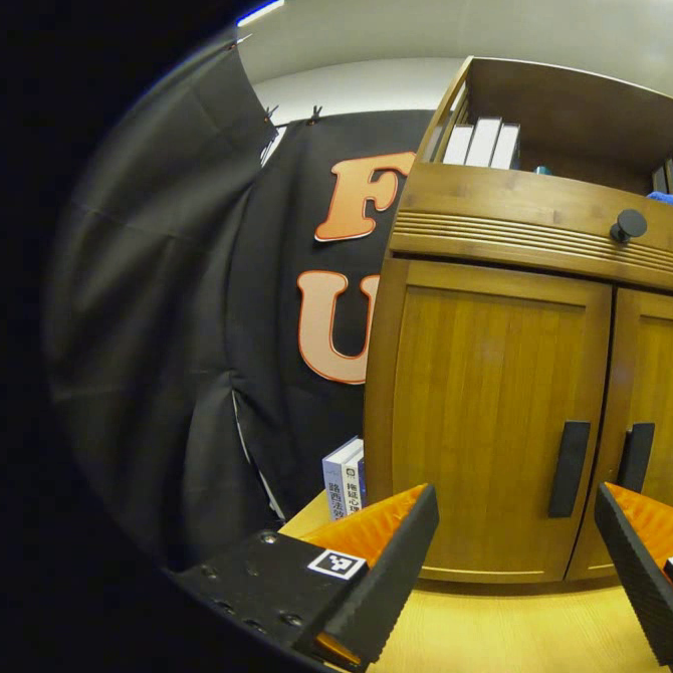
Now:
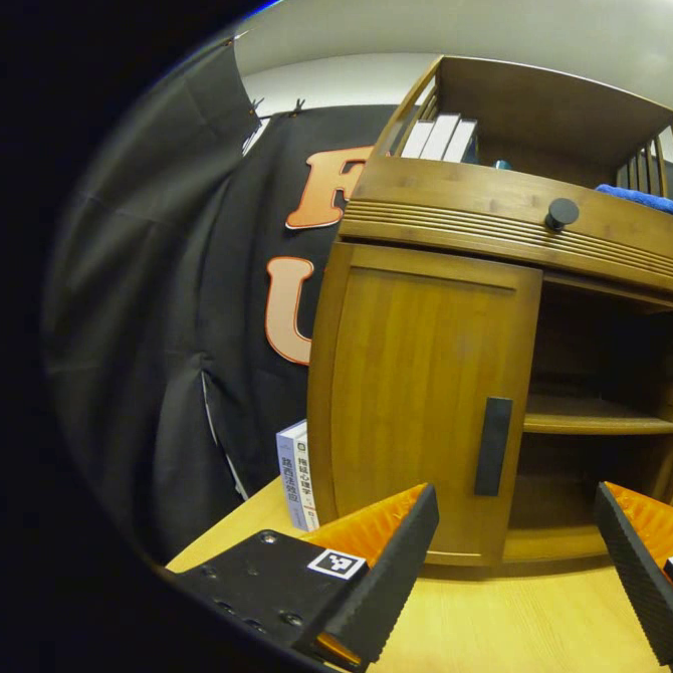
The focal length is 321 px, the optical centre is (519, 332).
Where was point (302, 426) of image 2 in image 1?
[352, 450]
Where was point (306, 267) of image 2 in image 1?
[340, 281]
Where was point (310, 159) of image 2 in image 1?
[335, 167]
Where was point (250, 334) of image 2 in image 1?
[282, 352]
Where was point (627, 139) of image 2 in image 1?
[664, 142]
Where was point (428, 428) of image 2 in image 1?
[498, 453]
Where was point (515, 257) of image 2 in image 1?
[582, 272]
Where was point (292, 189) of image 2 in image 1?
[319, 199]
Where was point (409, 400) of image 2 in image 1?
[478, 425]
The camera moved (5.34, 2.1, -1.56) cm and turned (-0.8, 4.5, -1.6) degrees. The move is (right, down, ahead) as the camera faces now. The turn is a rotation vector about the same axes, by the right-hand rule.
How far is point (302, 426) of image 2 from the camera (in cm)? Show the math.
In image 1: (352, 450)
Lens distortion: too large to triangulate
Depth ≈ 48.5 cm
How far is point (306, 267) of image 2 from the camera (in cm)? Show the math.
In image 1: (340, 281)
Lens distortion: too large to triangulate
Depth ≈ 68.6 cm
